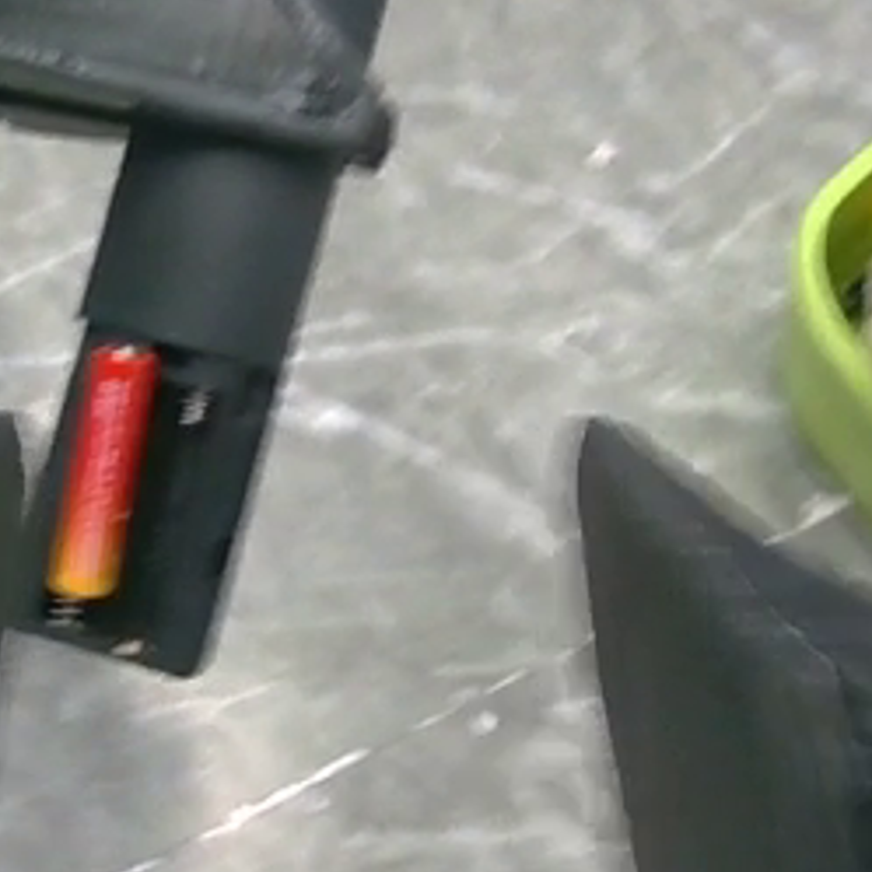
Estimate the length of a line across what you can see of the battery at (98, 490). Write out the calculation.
Physical size ≈ 4.7 cm
Endpoints: (75, 611), (126, 343)
Apparent size = √((126 - 75)² + (611 - 343)²) = 273 px
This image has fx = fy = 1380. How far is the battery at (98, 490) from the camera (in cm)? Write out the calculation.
Distance = focal length · physical size / apparent size = 1380 · 4.7 / 273 = 23.8 cm
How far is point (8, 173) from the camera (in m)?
0.549
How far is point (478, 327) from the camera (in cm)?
54.4
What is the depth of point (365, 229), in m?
0.561
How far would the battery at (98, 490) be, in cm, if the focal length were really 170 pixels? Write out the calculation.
Distance = focal length · physical size / apparent size = 170 · 4.7 / 273 = 2.9 cm
